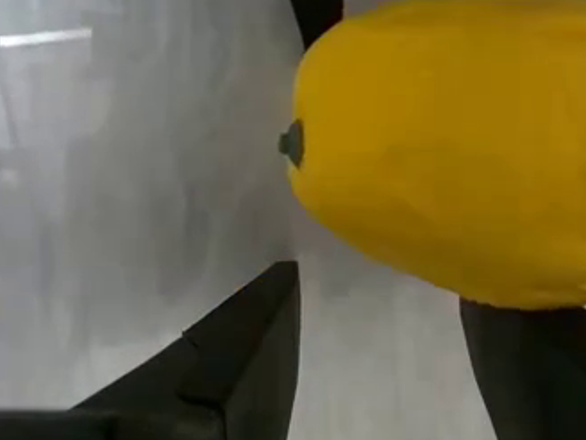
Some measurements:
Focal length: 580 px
Query: Quick one: depth of the yellow fruit? Roughly is fine.
Result: 67 mm
Query: What's the left-right separation from the fingertips to the yellow fruit? Roughly is fine.
Result: Right 13 mm
Query: Looking through the gripper camera, what's the vertical distance between the gripper's aim line and the yellow fruit? Roughly is fine.
Result: Up 40 mm
